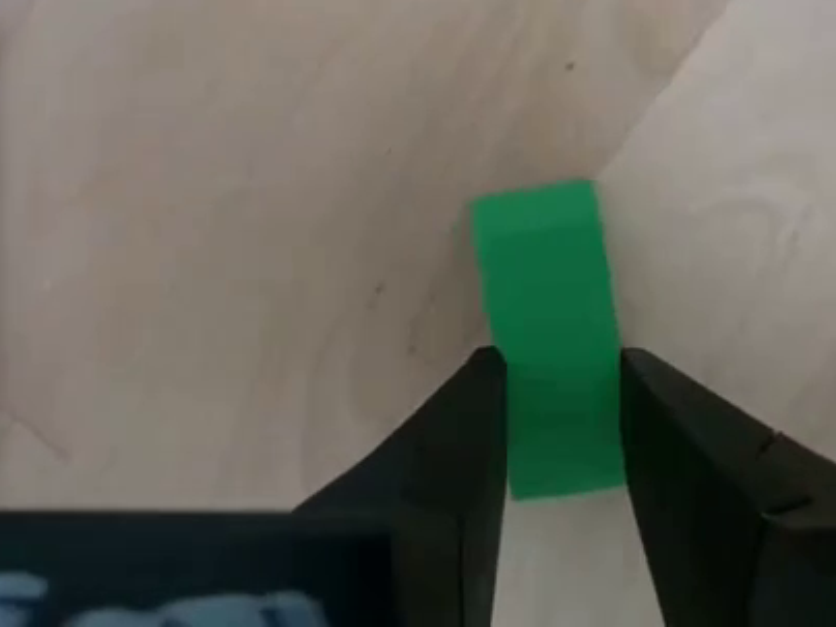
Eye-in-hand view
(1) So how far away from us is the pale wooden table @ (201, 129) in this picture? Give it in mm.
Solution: 115 millimeters
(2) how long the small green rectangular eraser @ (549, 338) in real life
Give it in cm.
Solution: 5 centimeters
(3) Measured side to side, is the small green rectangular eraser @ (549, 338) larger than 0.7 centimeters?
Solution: yes
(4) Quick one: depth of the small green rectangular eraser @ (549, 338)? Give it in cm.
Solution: 10 centimeters
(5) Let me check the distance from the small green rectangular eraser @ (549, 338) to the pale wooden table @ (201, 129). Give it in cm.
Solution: 7 centimeters
